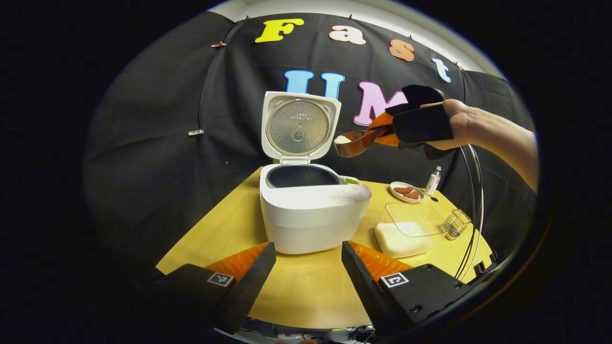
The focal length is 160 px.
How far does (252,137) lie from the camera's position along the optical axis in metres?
0.798

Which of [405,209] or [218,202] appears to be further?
[218,202]

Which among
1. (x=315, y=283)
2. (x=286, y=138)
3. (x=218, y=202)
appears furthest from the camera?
(x=218, y=202)

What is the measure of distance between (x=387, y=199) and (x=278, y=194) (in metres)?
0.573

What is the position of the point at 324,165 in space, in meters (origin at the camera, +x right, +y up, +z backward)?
(0.104, 0.071, -0.863)

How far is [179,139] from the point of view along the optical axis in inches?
22.53

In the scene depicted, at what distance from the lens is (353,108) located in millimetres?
718

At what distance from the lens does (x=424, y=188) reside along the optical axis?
78.6 centimetres

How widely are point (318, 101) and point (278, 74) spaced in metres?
0.483

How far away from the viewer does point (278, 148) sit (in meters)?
0.474

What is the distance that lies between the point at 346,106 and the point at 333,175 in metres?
0.511

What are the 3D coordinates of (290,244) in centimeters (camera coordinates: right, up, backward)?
(-3.2, -15.8, -28.0)

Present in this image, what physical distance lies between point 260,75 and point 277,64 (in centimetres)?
11.8

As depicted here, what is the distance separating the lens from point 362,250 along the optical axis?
11.7cm

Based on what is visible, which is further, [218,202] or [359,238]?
[218,202]

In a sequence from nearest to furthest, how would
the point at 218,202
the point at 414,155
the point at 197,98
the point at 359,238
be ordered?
the point at 359,238 < the point at 197,98 < the point at 414,155 < the point at 218,202

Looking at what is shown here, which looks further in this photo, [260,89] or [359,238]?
[260,89]

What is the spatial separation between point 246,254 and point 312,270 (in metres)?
0.250

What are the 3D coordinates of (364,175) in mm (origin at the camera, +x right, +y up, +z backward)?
(345, 3, -871)

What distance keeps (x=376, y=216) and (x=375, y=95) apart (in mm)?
700

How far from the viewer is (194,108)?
1.964 feet

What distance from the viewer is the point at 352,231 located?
1.025 ft

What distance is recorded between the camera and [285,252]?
0.295 metres
